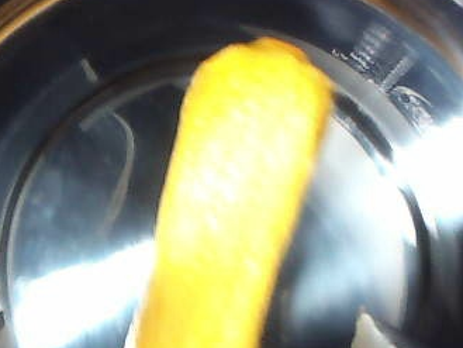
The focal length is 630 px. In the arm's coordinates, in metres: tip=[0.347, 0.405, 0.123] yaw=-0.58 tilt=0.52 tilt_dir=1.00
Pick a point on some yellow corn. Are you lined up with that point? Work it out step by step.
Yellow corn: at (221, 278)
Going straight down, the gripper lands at: (181, 325)
Error right in the picture ~ 0.010 m
Error up in the picture ~ 0.011 m
Picture right, in the arm's axes = (cos(yaw), sin(yaw)) = (cos(-0.58), sin(-0.58)) = (0.836, -0.548)
Picture up, in the arm's axes = (-sin(yaw), cos(yaw)) = (0.548, 0.836)
Move = error right * picture right + error up * picture up = 0.010 * (0.836, -0.548) + 0.011 * (0.548, 0.836) = (0.014, 0.004) m
New position = tip + move = (0.347, 0.405) + (0.014, 0.004) = (0.361, 0.409) m
Distance to move = sqrt(0.014**2 + 0.004**2) = 0.015 m
Lined up (within 0.02 m)? 0.015 < 0.02, so yes
